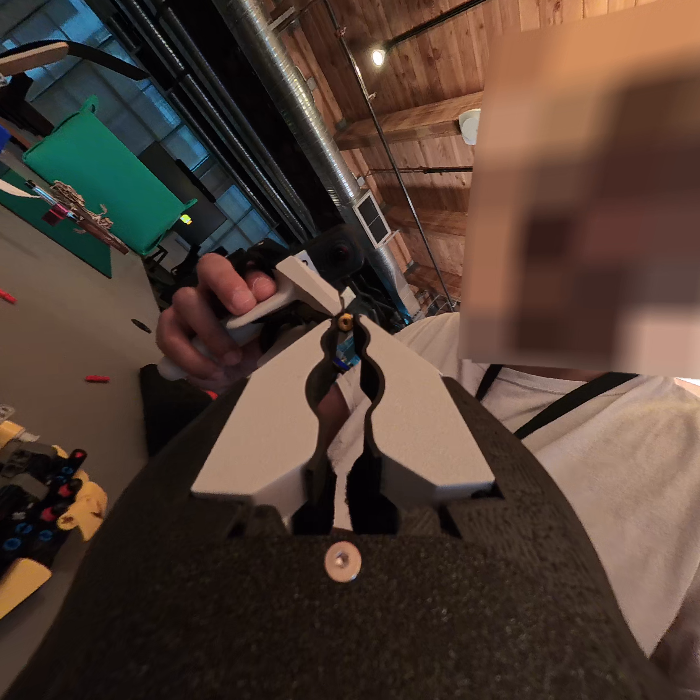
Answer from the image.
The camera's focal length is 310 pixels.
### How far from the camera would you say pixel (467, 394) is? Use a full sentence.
Pixel (467, 394) sits 8.9 cm from the camera.

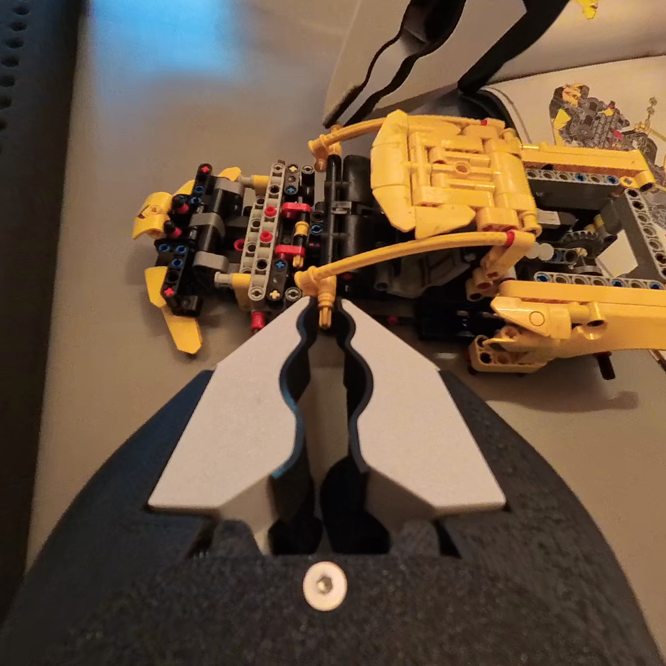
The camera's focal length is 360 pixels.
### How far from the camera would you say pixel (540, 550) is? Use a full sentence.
Pixel (540, 550) sits 5.7 cm from the camera.

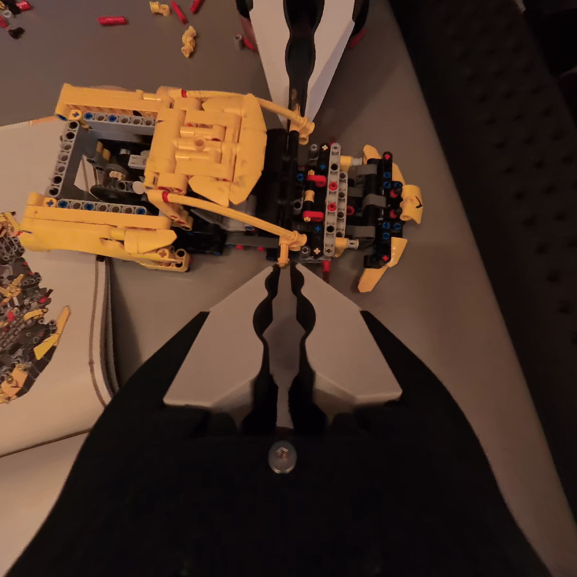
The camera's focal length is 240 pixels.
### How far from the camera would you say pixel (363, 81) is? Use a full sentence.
Pixel (363, 81) sits 22.1 cm from the camera.

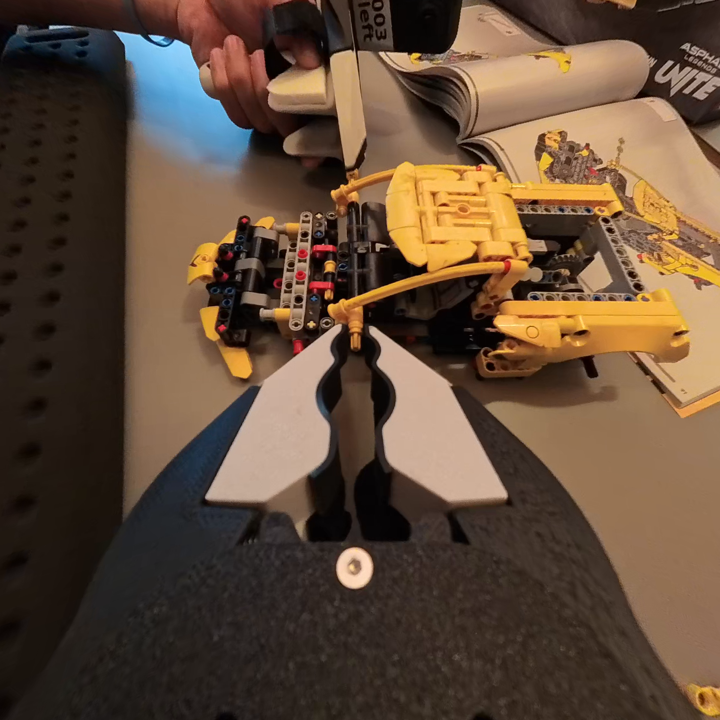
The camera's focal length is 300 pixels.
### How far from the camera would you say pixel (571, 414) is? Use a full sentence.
Pixel (571, 414) sits 17.0 cm from the camera.

